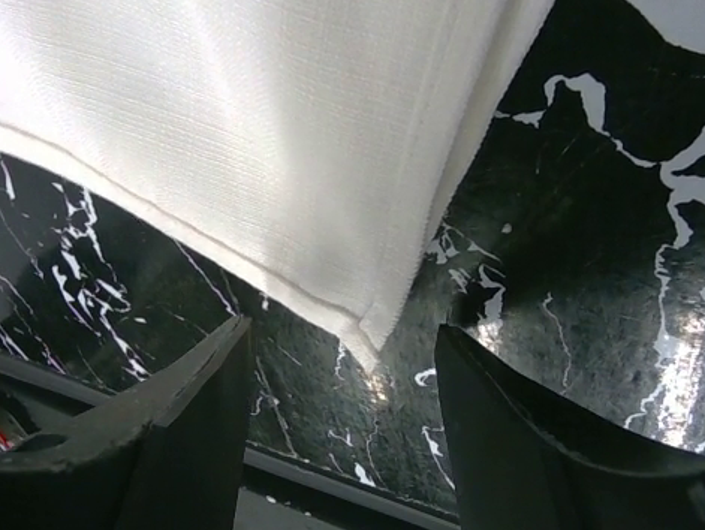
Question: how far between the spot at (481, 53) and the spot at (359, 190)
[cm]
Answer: Roughly 4.2 cm.

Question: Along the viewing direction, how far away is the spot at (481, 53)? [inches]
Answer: It's 4.1 in away.

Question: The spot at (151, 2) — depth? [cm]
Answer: I'd say 13.0 cm.

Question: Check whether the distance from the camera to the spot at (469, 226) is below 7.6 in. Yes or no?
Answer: yes

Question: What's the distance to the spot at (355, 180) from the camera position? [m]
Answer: About 0.132 m.

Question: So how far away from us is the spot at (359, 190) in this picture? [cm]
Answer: Approximately 13.3 cm.

